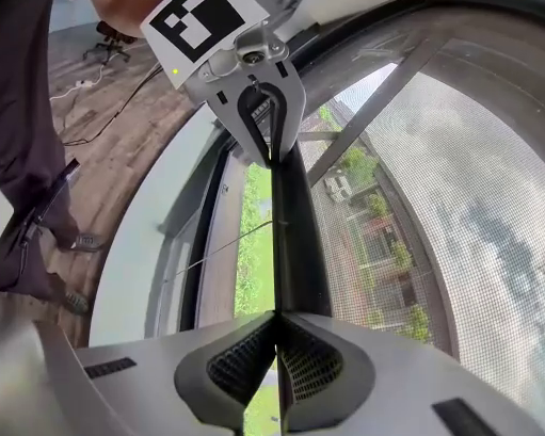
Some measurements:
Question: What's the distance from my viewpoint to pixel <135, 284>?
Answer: 78.4 cm.

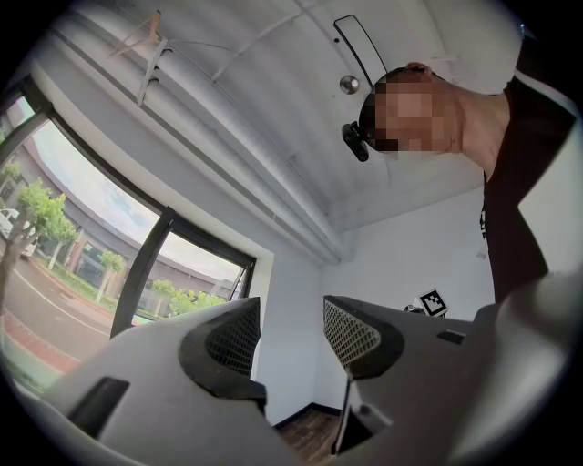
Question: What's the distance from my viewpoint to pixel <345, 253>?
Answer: 171.7 cm.

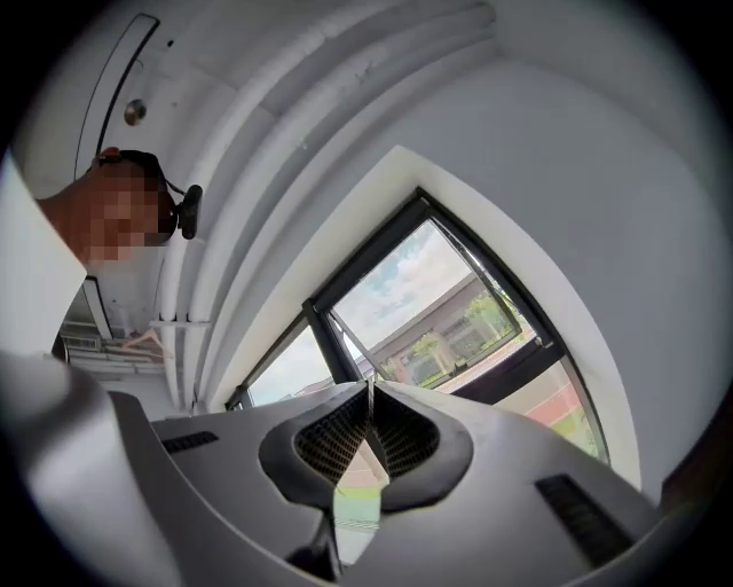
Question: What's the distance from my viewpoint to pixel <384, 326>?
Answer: 101.7 cm.

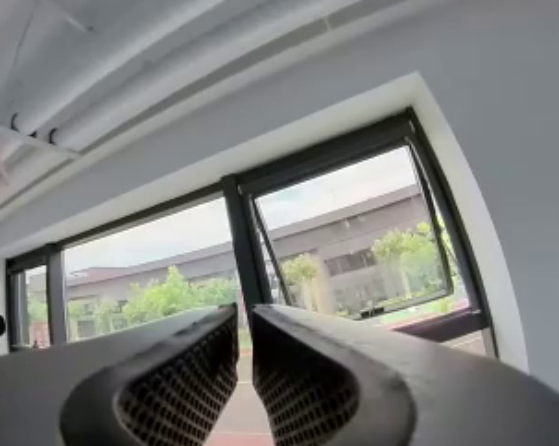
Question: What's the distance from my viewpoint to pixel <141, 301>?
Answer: 162.6 cm.

